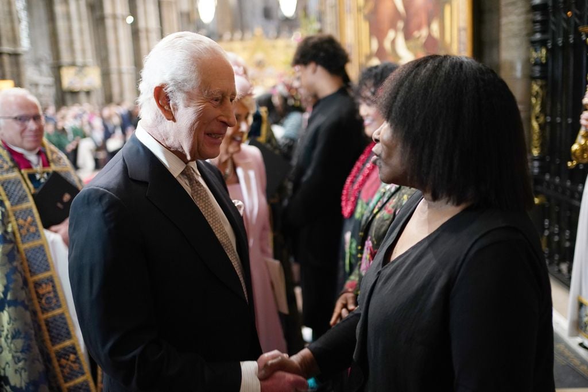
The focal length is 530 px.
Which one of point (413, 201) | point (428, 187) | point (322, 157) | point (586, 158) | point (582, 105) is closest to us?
point (428, 187)

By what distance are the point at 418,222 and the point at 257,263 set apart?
1.48m

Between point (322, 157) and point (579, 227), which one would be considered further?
point (322, 157)

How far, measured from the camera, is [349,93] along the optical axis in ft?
11.6

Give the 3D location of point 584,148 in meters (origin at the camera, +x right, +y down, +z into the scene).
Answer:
(1.44, -0.24, 2.65)

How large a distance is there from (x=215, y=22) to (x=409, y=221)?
4264 cm

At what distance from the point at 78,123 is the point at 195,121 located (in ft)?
48.8

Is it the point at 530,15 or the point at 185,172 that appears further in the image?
the point at 530,15

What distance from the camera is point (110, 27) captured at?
82.2ft

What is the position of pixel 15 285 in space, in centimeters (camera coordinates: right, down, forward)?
(-136, 44, 261)

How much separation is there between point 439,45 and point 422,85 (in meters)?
4.38

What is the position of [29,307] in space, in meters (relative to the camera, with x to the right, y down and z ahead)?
(-1.35, 0.57, 2.71)

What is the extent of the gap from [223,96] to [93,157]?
13279 mm

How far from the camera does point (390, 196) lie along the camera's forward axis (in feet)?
6.58

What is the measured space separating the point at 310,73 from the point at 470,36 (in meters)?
1.91

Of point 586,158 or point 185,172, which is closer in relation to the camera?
point 185,172

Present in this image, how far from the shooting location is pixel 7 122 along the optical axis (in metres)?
2.91

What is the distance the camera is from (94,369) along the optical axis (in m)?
3.07

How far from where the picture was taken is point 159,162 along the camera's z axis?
61.5 inches

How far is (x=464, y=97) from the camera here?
1.16 meters

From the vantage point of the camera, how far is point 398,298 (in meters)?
1.21

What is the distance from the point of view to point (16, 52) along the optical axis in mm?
11094

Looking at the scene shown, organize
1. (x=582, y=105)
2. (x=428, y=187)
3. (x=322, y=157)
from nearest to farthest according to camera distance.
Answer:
(x=428, y=187), (x=322, y=157), (x=582, y=105)
